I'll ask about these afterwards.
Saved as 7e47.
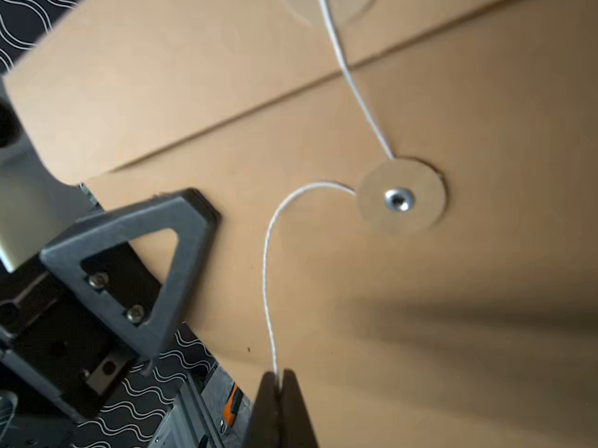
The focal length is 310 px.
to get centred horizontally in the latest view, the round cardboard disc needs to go left.
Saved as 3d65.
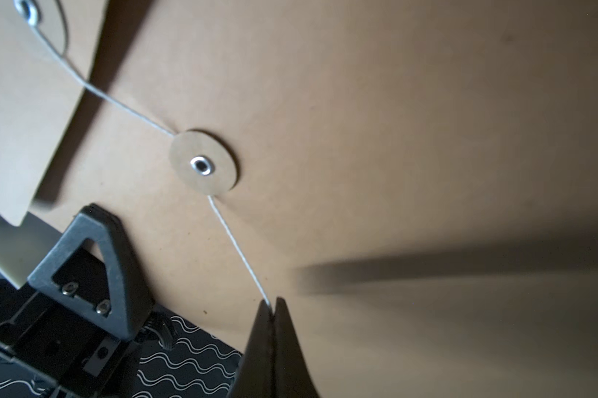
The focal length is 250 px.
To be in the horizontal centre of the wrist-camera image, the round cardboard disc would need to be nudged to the right.
